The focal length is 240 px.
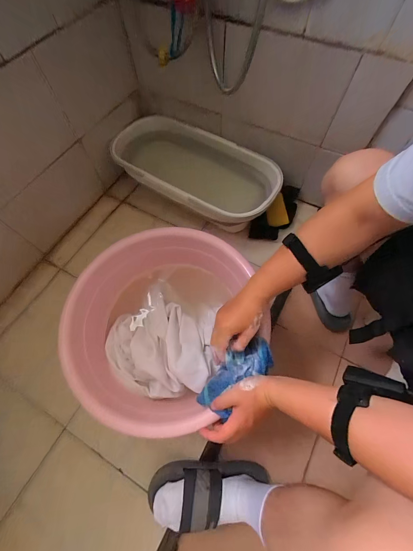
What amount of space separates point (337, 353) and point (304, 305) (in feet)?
0.524

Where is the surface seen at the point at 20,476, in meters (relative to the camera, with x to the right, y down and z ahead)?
(-0.385, 0.415, 0.491)

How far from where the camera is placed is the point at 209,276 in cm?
64.9

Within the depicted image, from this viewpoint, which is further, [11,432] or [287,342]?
[287,342]

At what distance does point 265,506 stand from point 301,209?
778mm

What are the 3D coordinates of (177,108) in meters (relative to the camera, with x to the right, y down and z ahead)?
(-0.087, -0.501, 0.714)

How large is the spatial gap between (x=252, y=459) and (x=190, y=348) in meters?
0.327

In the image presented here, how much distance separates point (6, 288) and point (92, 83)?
0.616 meters

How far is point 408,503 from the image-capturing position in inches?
8.68

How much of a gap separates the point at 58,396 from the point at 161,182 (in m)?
0.613

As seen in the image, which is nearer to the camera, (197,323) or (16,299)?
(197,323)

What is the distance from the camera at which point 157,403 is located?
1.615 ft

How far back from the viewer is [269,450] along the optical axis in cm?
59.4

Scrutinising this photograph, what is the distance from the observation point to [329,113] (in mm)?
585

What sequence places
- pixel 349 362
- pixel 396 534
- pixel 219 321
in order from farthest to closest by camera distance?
pixel 349 362 > pixel 219 321 > pixel 396 534

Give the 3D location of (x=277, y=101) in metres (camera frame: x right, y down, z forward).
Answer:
(0.177, -0.435, 0.596)

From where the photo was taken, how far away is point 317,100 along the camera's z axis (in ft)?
1.859

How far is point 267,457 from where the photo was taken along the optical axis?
0.585m

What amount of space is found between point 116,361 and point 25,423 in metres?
0.259

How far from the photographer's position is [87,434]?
0.548 m

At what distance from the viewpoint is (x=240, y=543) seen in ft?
1.804

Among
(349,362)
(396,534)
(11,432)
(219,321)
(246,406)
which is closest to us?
(396,534)

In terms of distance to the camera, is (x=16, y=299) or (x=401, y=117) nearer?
(x=401, y=117)
